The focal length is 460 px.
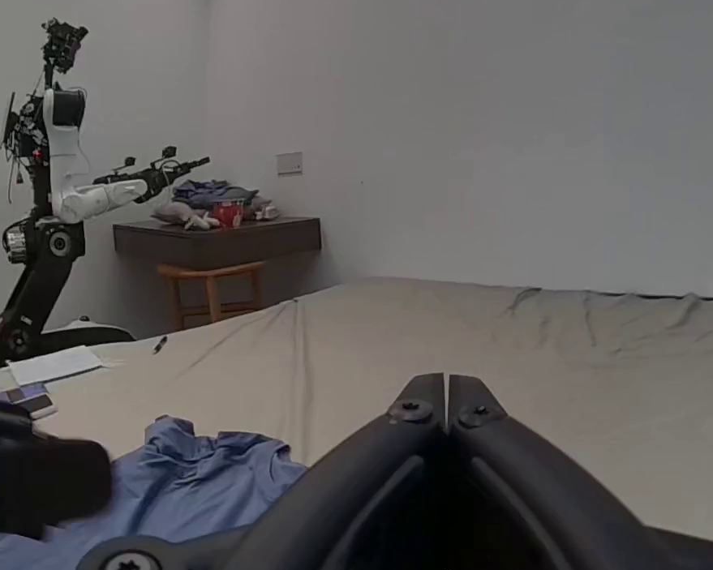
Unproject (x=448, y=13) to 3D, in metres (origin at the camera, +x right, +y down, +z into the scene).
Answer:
(0.304, -0.966, 1.422)

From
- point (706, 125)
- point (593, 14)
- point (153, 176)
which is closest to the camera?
point (706, 125)

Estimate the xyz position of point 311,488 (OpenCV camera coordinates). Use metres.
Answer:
(-0.009, 0.036, 0.078)

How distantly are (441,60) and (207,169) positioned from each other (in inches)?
66.02

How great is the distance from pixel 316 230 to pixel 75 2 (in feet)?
5.67

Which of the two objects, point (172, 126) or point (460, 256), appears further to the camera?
point (172, 126)

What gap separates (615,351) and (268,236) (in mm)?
1326

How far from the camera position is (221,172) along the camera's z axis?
2.52m

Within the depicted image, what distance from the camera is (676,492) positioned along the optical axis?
1.473ft

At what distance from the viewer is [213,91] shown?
2516 mm

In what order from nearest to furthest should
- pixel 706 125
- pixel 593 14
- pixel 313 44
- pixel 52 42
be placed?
1. pixel 706 125
2. pixel 593 14
3. pixel 52 42
4. pixel 313 44

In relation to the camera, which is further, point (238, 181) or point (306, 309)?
point (238, 181)

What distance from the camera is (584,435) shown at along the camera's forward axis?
63.5 cm

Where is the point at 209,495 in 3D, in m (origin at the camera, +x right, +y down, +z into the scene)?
(-0.196, 0.276, 0.555)

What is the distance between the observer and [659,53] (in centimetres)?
98.3

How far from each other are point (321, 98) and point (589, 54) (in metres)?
1.17

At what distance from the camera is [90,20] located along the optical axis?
1.88 metres

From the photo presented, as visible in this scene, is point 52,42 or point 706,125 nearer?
point 706,125

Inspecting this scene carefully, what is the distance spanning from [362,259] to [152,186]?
33.97 inches

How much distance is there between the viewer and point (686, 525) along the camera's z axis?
39.0 centimetres

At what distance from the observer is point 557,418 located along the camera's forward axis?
69.6 centimetres

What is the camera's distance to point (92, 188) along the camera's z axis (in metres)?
1.36

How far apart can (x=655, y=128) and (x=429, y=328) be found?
0.86 m
